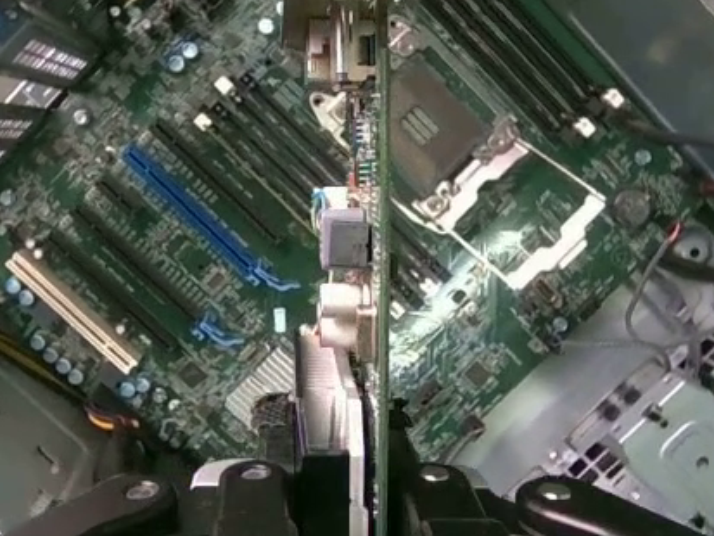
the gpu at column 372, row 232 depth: 128mm
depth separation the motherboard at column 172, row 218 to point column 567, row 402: 66mm
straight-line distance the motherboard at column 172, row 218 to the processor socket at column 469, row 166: 159mm
